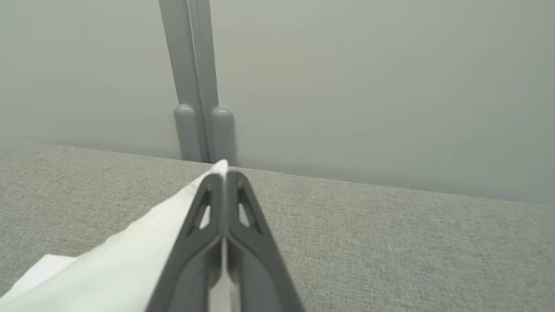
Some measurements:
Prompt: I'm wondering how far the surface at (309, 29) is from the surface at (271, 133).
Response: 18.6 centimetres.

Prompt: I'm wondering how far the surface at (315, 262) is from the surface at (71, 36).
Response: 53.6 centimetres.

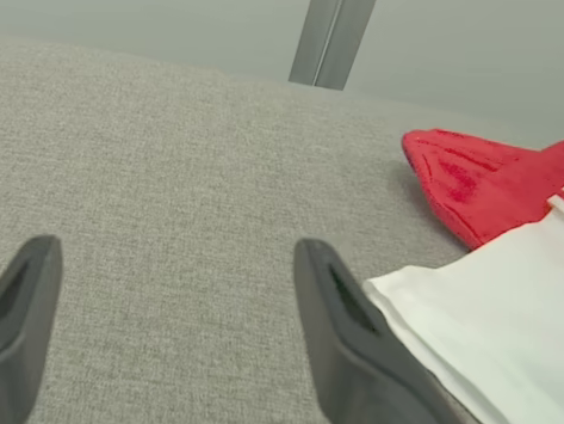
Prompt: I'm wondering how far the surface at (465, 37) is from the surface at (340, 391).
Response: 73.4 centimetres.

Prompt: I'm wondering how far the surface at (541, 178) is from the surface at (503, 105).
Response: 53.9 centimetres.

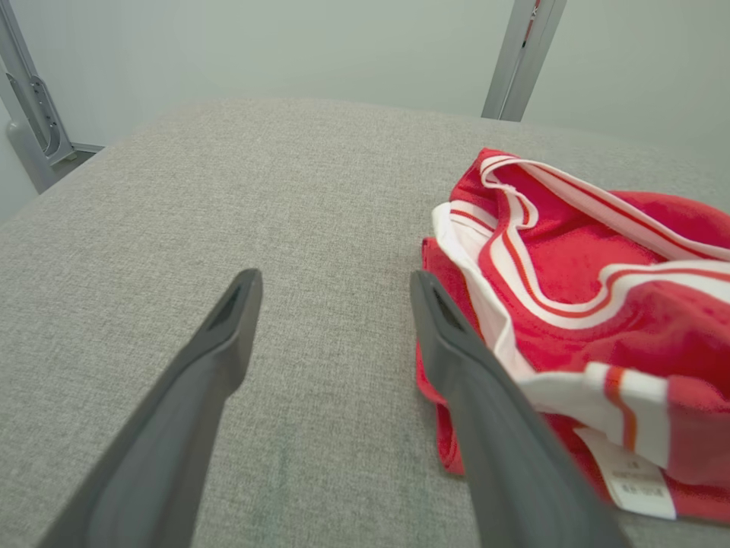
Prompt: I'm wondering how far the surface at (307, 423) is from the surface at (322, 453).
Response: 1.3 centimetres.

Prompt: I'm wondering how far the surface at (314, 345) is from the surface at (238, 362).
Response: 9.5 centimetres.

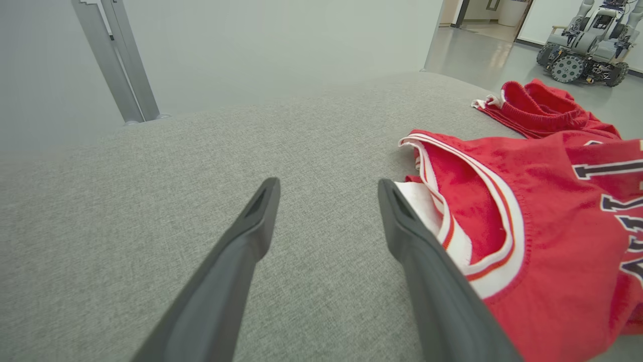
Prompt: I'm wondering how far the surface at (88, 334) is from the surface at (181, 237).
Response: 6.5 centimetres.

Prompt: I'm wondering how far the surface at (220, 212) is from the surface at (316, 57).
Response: 65.5 centimetres.

